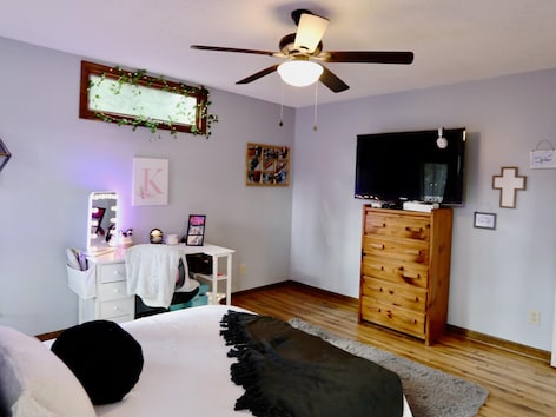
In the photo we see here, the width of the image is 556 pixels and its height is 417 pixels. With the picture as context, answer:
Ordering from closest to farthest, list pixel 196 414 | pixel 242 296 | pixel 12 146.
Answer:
1. pixel 196 414
2. pixel 12 146
3. pixel 242 296

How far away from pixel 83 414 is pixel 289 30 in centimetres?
238

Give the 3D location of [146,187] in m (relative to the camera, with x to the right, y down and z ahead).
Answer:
(-1.32, -0.21, 3.75)

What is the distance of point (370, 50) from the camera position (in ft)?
9.16

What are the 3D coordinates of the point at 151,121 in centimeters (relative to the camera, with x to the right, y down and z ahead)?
(-126, -87, 370)

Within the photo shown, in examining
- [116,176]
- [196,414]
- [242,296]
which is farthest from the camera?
[242,296]

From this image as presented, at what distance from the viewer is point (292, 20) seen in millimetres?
2346

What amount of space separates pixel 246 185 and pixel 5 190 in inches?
96.7

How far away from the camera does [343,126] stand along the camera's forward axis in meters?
4.59

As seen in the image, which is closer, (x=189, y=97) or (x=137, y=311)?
(x=137, y=311)

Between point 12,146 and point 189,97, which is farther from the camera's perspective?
point 189,97

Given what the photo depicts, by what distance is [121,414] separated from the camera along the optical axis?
1.35 meters

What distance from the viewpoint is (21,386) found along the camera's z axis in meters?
1.03

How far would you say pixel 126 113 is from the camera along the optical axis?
3594 millimetres

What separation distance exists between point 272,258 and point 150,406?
3.68 m

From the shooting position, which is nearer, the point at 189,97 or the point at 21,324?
the point at 21,324

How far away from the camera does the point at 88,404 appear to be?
121cm

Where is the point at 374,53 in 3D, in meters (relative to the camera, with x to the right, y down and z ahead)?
(0.53, -0.85, 1.99)

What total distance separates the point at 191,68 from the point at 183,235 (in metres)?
1.75

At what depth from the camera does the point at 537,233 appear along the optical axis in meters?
3.22

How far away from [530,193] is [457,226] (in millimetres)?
699

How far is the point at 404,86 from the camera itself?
383 centimetres

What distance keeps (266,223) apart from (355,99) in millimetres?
1920
